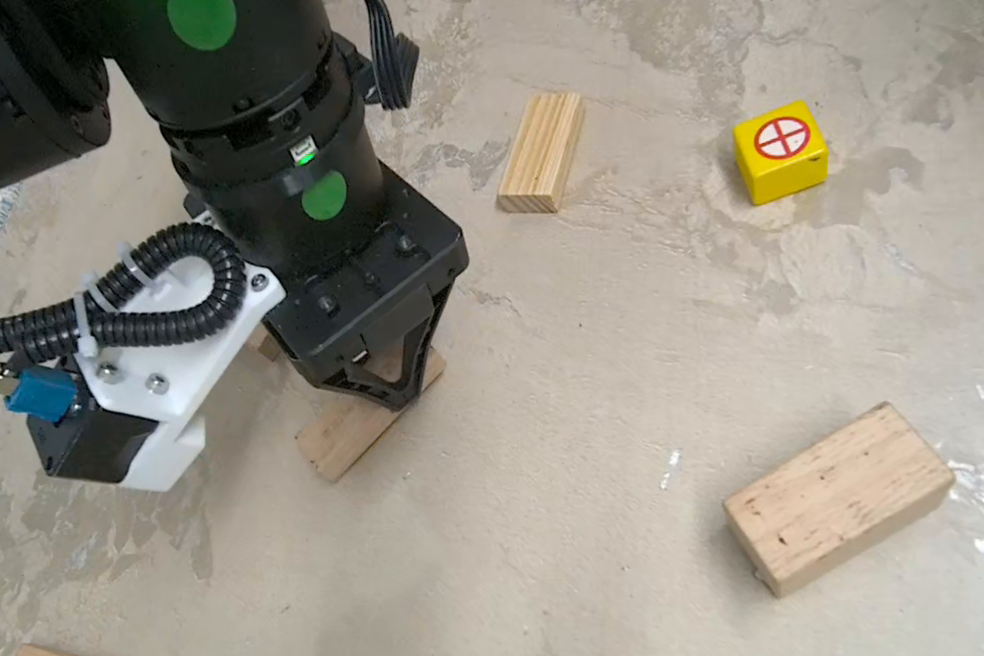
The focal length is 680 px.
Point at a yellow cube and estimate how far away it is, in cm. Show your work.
Pixel: (781, 144)
Endpoints: (767, 114), (796, 191)
Span in pixels = sqrt((796 - 767)^2 + (191 - 114)^2) = 82 px
Real span ≈ 3.3 cm
Distance = focal length * real span / span in pixels = 680 * 3.3 / 82 = 27.4 cm
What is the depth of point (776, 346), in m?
0.269
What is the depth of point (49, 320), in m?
0.202
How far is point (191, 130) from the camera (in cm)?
18.4
